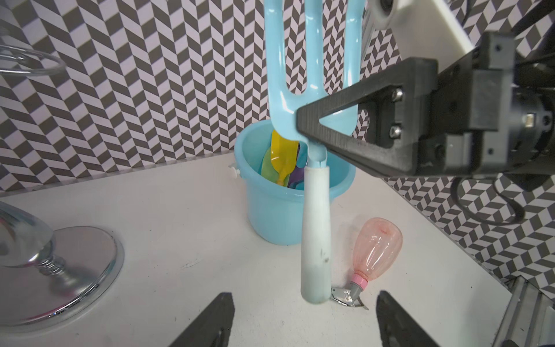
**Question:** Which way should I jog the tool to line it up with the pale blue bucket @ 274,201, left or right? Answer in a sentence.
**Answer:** Relative to my fingers, the pale blue bucket @ 274,201 is on my left.

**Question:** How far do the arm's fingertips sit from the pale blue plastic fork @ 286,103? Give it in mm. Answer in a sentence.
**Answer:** Right now, the pale blue plastic fork @ 286,103 is 112 mm from the gripper tips.

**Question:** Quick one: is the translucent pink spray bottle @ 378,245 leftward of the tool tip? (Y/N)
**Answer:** N

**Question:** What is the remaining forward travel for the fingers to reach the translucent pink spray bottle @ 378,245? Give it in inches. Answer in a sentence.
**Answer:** In the pointing direction, the distance still to close between the jaws and the translucent pink spray bottle @ 378,245 is 9 in.

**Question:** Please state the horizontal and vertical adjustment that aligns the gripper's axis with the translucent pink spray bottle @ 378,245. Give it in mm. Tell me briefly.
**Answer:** Move the gripper 179 mm right and 196 mm down.

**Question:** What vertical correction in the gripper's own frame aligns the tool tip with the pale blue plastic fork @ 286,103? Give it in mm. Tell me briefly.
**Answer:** Shift 73 mm up.

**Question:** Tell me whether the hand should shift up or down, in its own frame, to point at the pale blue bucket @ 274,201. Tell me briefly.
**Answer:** Move the gripper down.

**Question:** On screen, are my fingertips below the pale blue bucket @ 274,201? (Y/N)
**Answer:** Y.

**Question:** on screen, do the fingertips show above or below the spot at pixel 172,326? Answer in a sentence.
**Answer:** In the 2D image, the fingertips are above the spot at pixel 172,326.

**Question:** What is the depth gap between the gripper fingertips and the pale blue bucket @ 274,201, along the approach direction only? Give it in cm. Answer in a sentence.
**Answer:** In the gripper's forward direction, the gap from the tips to the pale blue bucket @ 274,201 measures 21 cm.

